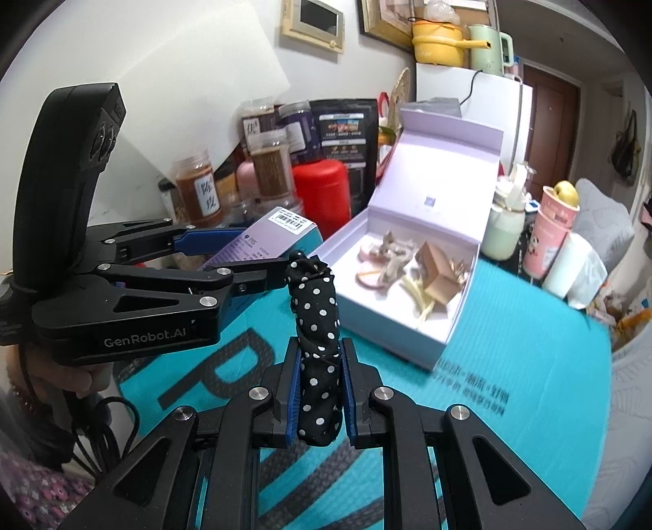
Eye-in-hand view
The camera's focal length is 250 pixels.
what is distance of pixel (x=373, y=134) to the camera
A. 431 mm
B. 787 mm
A. 431 mm
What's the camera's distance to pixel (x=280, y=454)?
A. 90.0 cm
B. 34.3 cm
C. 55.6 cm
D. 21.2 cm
D. 21.2 cm
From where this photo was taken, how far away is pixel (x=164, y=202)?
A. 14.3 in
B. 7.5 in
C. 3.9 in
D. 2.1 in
A. 14.3 in
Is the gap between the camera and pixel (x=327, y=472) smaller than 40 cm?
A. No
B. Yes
B. Yes
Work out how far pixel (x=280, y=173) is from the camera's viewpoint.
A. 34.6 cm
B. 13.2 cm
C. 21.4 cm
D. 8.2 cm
A. 34.6 cm
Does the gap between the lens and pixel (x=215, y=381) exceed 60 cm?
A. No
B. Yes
A. No
